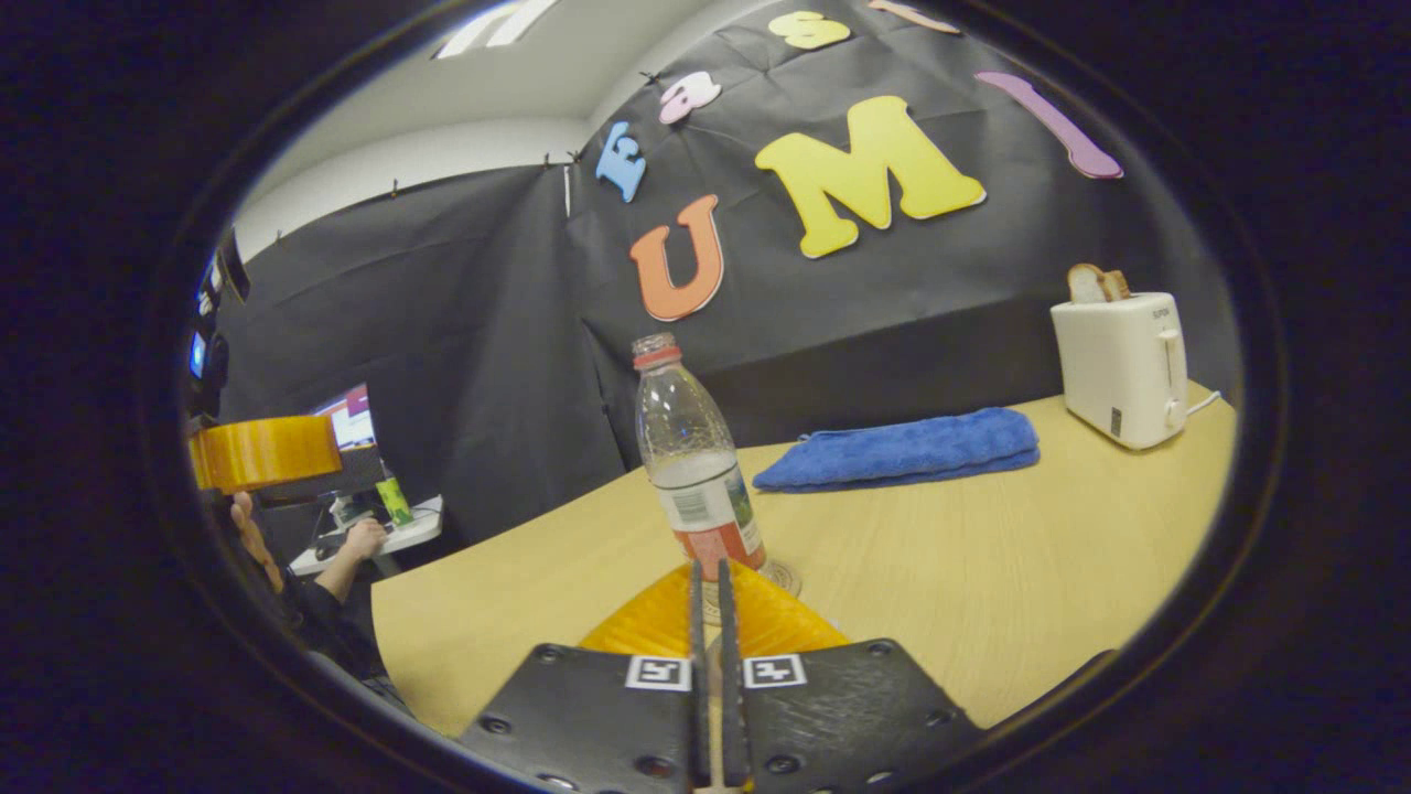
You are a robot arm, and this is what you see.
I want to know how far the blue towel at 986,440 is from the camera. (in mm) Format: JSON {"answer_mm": 316}
